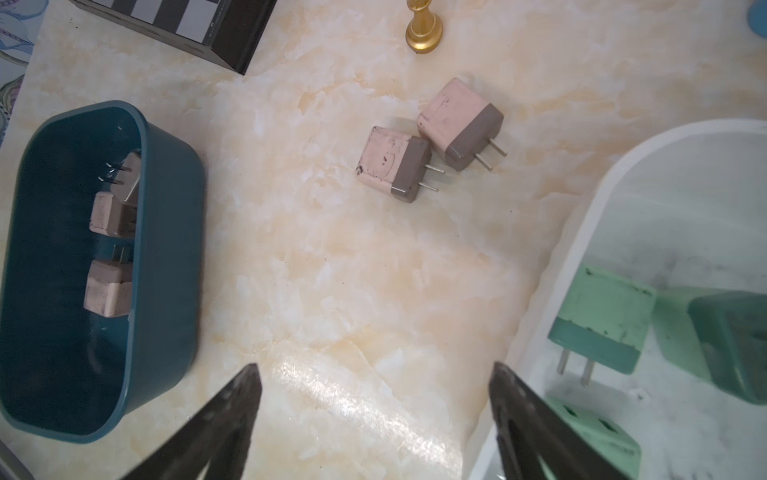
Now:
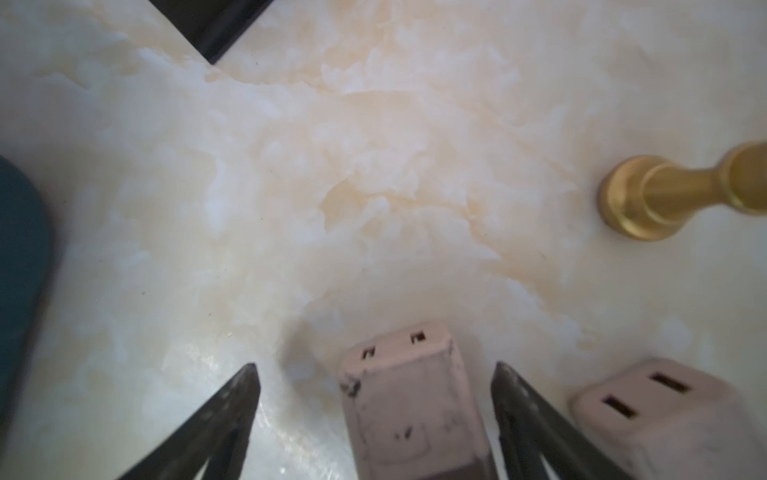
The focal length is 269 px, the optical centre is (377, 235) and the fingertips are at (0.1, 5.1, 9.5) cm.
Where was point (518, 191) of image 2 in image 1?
[376, 59]
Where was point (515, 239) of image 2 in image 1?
[379, 79]
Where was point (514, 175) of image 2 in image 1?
[372, 54]
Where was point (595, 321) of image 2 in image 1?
[424, 96]
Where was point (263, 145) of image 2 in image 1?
[270, 94]
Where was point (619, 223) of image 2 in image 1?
[416, 48]
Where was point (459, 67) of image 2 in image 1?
[338, 24]
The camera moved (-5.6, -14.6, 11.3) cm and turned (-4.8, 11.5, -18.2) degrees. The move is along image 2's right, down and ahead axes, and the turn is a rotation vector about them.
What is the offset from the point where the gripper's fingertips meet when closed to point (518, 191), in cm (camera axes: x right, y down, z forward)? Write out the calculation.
Same point in image 1: (376, 59)
Lens distortion: small, but non-square pixels can throw off triangulation
Depth by eye ≈ 10.9 cm
Right of the camera = (x - centre x) · depth / focal length = (518 - 377) · 10.9 / 269 = 5.7 cm
Down from the camera = (y - centre y) · depth / focal length = (191 - 235) · 10.9 / 269 = -1.8 cm
From the fingertips = (right, down, depth) - fingertips = (5.7, -1.8, 10.9) - (0.1, 5.1, 9.5) = (5.6, -6.9, 1.4) cm
Between the fingers? no
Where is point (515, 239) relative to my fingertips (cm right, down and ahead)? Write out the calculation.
Same point in image 1: (379, 79)
Lens distortion: small, but non-square pixels can throw off triangulation
Depth by eye ≈ 10.8 cm
Right of the camera = (x - centre x) · depth / focal length = (515 - 377) · 10.8 / 269 = 5.5 cm
Down from the camera = (y - centre y) · depth / focal length = (239 - 235) · 10.8 / 269 = 0.2 cm
From the fingertips = (right, down, depth) - fingertips = (5.5, 0.2, 10.8) - (0.1, 5.1, 9.5) = (5.4, -4.9, 1.3) cm
Between the fingers? no
